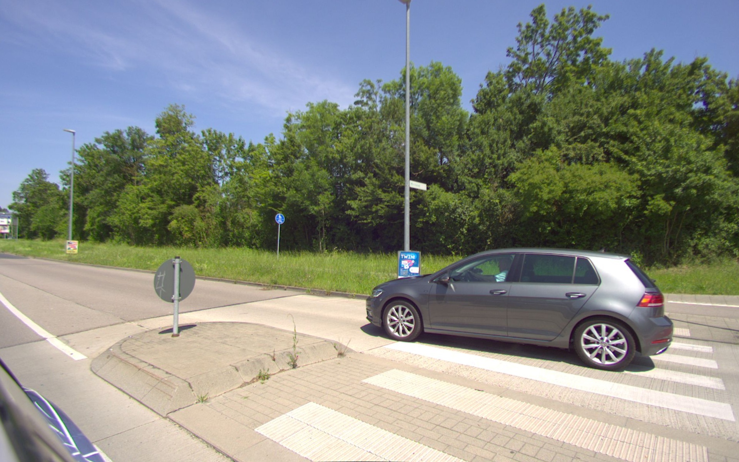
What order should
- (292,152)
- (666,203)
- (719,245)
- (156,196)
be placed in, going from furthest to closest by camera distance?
1. (156,196)
2. (292,152)
3. (719,245)
4. (666,203)

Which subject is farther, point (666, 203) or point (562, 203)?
point (562, 203)

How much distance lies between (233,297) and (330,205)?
16.3 meters

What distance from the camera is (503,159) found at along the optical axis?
822 inches

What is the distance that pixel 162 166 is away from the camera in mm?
42393

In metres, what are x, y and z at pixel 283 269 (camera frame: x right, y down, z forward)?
(-3.07, 1.47, 14.72)

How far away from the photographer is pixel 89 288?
12693 mm

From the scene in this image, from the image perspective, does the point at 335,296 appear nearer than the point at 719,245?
Yes

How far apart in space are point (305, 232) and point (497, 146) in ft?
48.4

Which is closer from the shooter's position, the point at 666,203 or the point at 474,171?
the point at 666,203

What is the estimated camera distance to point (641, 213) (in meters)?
16.1

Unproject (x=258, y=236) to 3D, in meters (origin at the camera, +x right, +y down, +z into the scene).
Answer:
(-8.93, 0.58, 32.67)

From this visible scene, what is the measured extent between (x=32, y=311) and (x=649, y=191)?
21.2 m

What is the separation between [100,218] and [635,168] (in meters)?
63.4

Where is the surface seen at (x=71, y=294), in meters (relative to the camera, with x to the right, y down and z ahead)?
(-8.33, 1.80, 10.95)

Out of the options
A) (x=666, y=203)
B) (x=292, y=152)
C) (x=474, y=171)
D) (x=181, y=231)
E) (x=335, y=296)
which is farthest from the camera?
(x=181, y=231)

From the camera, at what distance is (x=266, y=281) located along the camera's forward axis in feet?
46.3

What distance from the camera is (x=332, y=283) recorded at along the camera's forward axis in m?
12.2

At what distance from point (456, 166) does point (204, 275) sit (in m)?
13.4

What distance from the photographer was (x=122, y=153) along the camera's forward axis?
55.2 metres

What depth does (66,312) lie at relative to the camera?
8.29m

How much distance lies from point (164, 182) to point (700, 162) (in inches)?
1670

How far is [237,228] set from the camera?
120ft
